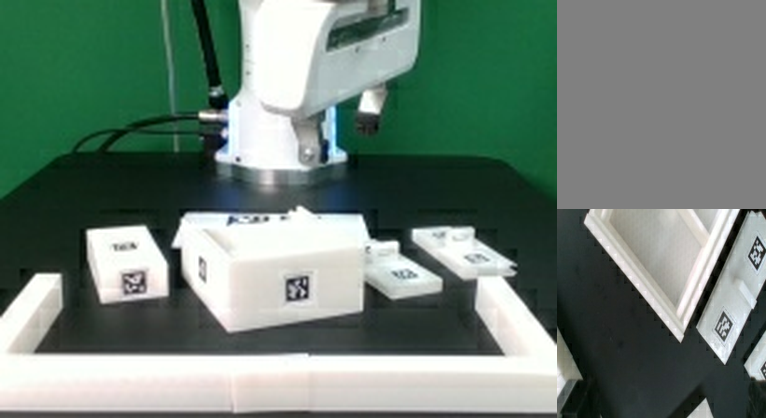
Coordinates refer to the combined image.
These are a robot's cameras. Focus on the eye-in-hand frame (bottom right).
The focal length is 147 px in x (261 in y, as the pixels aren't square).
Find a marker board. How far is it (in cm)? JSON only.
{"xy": [729, 312], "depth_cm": 21.8}
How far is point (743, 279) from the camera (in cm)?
21.2
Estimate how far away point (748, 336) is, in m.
0.24
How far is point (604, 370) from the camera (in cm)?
22.8
